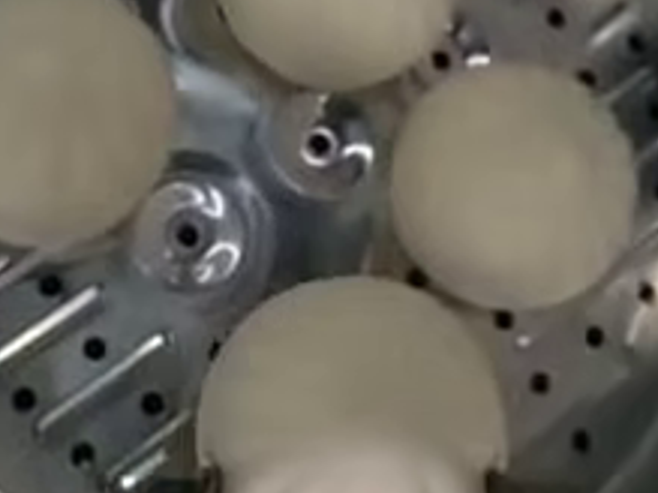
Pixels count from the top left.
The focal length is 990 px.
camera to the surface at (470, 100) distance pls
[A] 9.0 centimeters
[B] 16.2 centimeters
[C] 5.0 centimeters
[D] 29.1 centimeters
[D] 29.1 centimeters
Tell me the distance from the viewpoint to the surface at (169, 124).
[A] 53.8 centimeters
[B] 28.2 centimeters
[B] 28.2 centimeters
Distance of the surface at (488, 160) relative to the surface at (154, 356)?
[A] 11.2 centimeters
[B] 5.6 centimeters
[A] 11.2 centimeters
